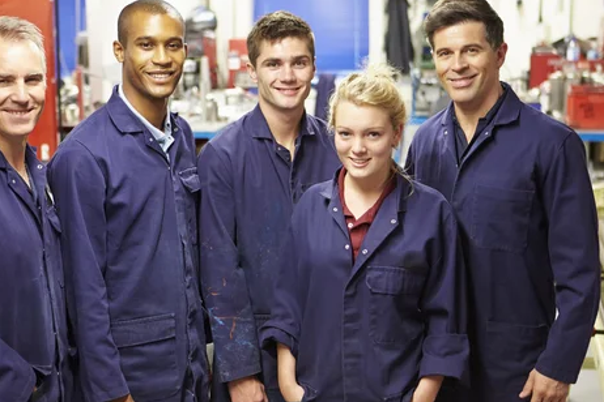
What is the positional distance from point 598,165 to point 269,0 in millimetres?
4325

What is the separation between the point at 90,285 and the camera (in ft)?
6.98

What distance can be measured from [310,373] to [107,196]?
656 millimetres

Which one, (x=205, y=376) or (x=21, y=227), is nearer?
(x=21, y=227)

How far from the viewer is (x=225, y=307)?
2.33 metres

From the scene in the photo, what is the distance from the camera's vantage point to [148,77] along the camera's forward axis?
2244 millimetres

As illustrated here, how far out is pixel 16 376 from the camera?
189 centimetres

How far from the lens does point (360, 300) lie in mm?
2088

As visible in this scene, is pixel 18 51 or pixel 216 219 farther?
pixel 216 219

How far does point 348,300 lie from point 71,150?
76cm

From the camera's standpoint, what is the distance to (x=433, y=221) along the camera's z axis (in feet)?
6.98

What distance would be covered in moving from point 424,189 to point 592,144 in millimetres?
5587

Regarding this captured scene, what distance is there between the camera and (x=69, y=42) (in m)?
10.2

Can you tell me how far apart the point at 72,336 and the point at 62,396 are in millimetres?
159

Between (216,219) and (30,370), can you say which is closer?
(30,370)

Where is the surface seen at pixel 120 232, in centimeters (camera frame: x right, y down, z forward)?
(-45, 8, 219)

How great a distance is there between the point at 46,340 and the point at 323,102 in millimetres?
4390

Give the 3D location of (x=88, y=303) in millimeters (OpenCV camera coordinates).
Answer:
(-509, 244, 2123)

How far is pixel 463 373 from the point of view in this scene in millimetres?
2114

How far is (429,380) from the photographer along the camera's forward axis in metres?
2.10

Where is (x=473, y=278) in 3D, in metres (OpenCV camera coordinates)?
(0.44, 0.20, 2.28)
